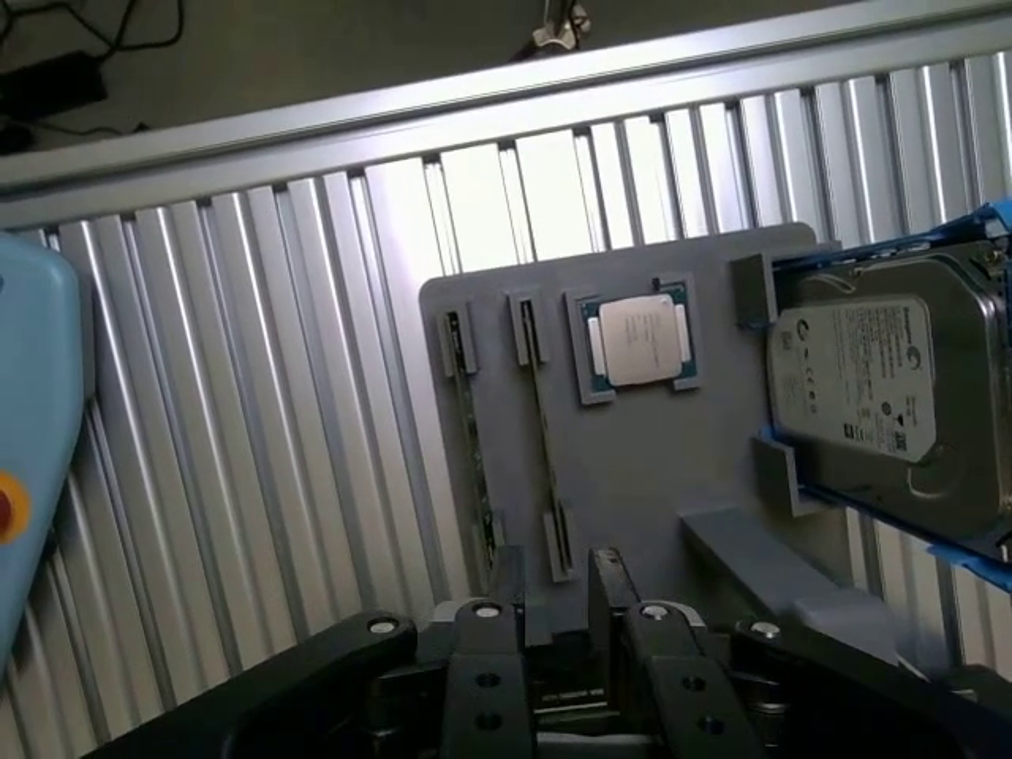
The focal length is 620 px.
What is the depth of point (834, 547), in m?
0.34
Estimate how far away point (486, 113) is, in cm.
32.6
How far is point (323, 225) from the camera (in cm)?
33.0
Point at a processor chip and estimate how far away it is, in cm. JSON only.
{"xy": [636, 339], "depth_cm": 31.0}
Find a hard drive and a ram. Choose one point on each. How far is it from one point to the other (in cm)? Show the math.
Hard drive: at (878, 397), depth ≈ 23.4 cm
Ram: at (472, 445), depth ≈ 32.8 cm
Difference in the image plane ≈ 16.1 cm
Depth difference = 32.8 − 23.4 = 9.4 cm
Straight-line distance = √(difference in the image plane² + depth difference²) = √(16.1² + 9.4²) = 18.6 cm
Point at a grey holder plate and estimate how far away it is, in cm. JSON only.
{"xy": [633, 476], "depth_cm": 32.9}
